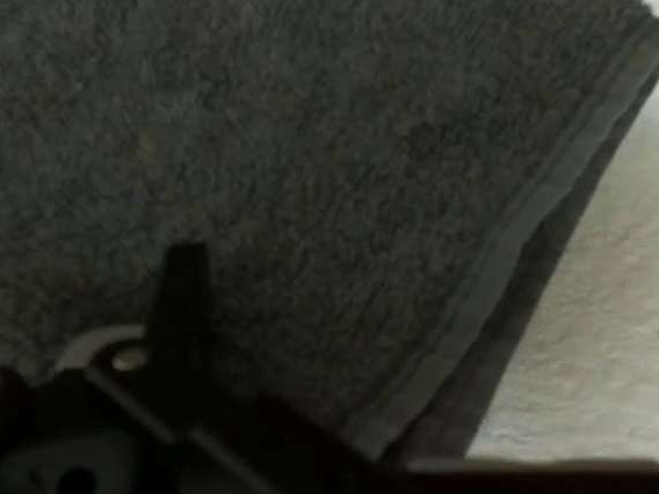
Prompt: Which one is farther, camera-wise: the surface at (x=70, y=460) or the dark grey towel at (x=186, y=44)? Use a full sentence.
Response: Given the surface at (x=70, y=460) and the dark grey towel at (x=186, y=44), the farther one from the lens is the dark grey towel at (x=186, y=44).

